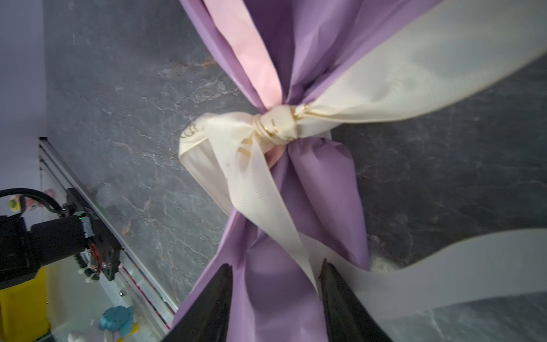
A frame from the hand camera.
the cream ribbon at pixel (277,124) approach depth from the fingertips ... 12 millimetres
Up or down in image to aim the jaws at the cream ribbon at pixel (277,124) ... up
